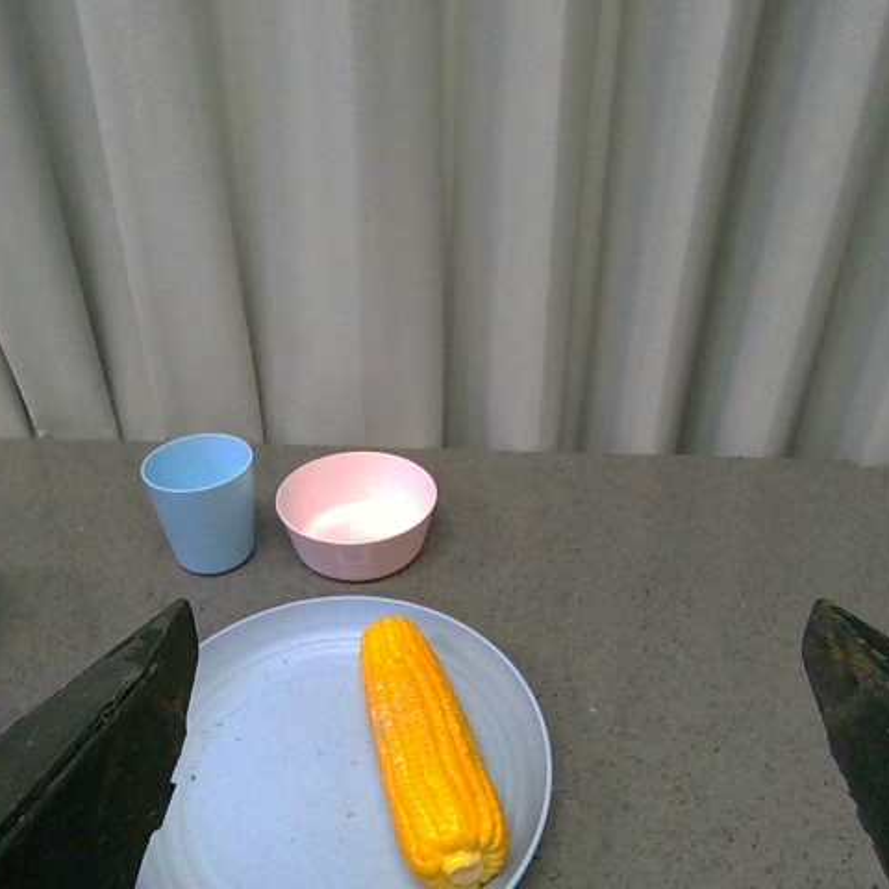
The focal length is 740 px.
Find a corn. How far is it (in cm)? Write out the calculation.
Position in the image: (443, 797)
Edges: (381, 765), (474, 740)
Span in pixels = sqrt((474 - 381)**2 + (765 - 740)**2) = 96 px
Actual span ~ 4.7 cm
Depth = focal length * actual span / span in pixels = 740 * 4.7 / 96 = 36.2 cm
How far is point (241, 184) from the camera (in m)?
0.601
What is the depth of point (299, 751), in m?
0.406
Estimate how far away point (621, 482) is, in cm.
64.6
